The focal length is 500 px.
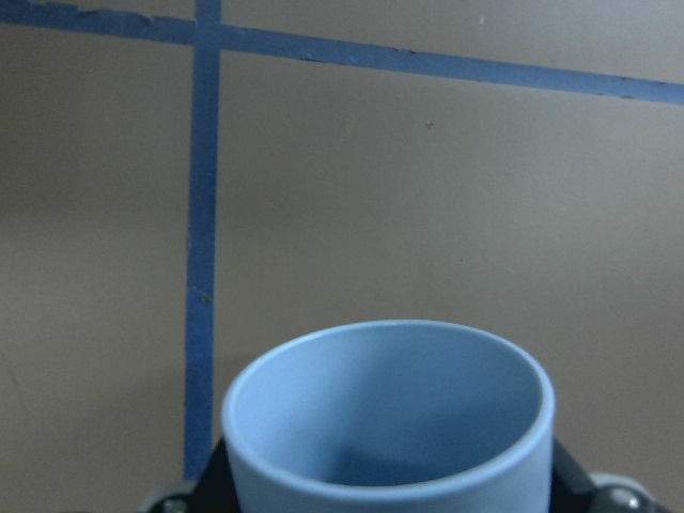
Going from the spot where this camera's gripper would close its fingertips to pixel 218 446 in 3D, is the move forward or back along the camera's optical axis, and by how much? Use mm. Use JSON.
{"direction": "back", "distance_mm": 32}

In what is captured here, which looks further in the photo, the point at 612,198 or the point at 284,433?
the point at 612,198

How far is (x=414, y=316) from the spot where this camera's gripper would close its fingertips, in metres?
0.051

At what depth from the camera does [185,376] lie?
0.569 feet

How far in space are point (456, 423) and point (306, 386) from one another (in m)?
0.046

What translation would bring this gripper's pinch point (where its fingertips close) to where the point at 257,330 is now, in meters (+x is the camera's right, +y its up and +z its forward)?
(-0.043, 0.032, 0.019)

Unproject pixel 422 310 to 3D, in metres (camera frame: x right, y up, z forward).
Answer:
(0.031, -0.021, 0.195)

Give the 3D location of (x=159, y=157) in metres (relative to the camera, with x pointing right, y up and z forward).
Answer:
(-0.064, 0.035, 0.174)

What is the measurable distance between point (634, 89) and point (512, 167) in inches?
2.91

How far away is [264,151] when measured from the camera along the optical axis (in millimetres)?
183

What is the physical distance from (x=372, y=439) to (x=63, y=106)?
149 mm

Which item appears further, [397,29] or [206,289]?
[397,29]

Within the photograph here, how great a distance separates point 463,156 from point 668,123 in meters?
0.106

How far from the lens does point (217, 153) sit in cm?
17.8

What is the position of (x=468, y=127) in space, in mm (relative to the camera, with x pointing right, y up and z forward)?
(51, 53, 203)

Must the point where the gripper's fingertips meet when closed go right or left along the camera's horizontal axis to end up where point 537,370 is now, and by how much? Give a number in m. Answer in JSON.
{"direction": "right", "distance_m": 0.060}

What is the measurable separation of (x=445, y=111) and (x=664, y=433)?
0.172 metres

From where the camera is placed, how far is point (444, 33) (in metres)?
0.202

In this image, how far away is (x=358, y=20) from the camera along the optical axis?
0.634ft

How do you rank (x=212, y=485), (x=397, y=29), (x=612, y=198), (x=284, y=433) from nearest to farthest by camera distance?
1. (x=212, y=485)
2. (x=284, y=433)
3. (x=397, y=29)
4. (x=612, y=198)

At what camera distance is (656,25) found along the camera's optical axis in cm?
22.8

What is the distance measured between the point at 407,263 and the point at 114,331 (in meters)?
0.109

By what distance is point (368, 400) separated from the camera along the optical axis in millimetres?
150

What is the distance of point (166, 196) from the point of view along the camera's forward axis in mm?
174

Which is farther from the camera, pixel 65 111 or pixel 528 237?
pixel 528 237

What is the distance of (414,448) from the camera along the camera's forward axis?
0.151 meters

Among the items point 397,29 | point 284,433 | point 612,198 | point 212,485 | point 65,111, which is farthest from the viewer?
point 612,198
